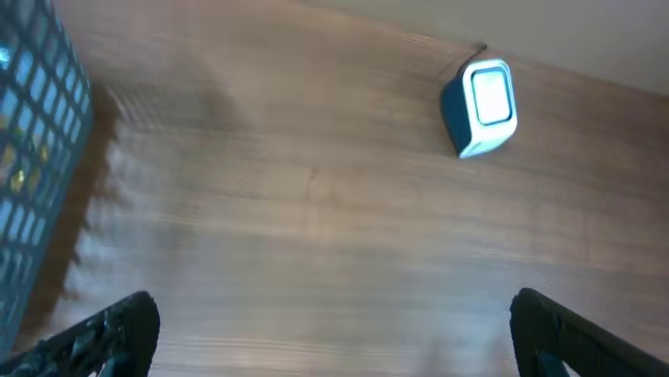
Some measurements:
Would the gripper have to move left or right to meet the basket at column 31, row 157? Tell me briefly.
left
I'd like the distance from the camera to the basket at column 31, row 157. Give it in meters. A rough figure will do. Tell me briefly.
It's roughly 0.29 m from the lens.
